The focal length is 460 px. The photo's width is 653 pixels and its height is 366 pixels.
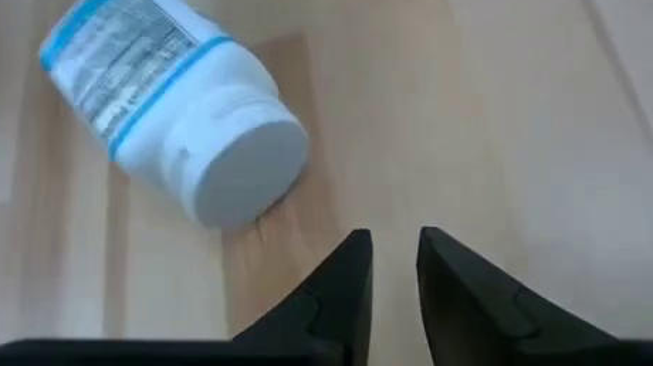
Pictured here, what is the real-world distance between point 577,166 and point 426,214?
46mm

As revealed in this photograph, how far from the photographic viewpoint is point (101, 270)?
161 millimetres

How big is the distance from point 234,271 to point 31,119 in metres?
0.12

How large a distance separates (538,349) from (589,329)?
0.036 ft

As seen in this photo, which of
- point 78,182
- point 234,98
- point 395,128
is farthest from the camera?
point 78,182

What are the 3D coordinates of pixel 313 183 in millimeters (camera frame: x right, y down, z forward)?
(-4, 0, 150)

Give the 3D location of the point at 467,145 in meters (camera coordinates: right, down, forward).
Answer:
(0.044, -0.012, 0.140)

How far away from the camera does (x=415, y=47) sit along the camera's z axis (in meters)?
0.16

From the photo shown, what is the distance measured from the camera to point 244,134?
119 mm

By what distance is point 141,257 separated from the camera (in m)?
0.16

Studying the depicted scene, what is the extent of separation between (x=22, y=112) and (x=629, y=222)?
0.23 meters

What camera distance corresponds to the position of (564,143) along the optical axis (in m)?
0.13

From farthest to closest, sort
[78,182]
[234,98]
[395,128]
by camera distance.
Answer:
[78,182] → [395,128] → [234,98]

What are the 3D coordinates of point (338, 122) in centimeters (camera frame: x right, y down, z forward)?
(0.4, -2.0, 15.5)

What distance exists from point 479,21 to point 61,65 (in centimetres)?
13.4

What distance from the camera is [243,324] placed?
0.14 m

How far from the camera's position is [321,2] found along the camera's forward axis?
0.571 feet

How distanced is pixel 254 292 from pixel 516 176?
8.7cm

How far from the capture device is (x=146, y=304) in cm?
15.2

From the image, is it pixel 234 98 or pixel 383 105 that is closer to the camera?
pixel 234 98

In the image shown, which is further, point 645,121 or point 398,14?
point 398,14

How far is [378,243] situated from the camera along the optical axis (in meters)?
0.14
